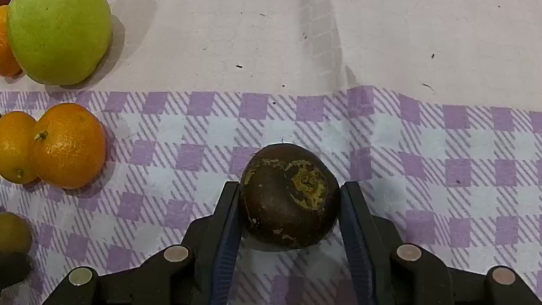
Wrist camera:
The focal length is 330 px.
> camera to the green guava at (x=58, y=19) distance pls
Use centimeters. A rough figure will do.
From the lens, the green guava at (x=58, y=19) is about 13 centimeters away.
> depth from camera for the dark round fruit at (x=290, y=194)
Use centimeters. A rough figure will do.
The distance from the camera to the dark round fruit at (x=290, y=194) is 10 centimeters.
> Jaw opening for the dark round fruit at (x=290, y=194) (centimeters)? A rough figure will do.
The true width of the dark round fruit at (x=290, y=194) is 3 centimeters.
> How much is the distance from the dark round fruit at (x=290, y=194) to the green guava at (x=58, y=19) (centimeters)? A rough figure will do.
The segment joining the dark round fruit at (x=290, y=194) and the green guava at (x=58, y=19) has a length of 14 centimeters.
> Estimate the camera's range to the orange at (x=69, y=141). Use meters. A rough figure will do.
The camera is separated from the orange at (x=69, y=141) by 0.11 meters.
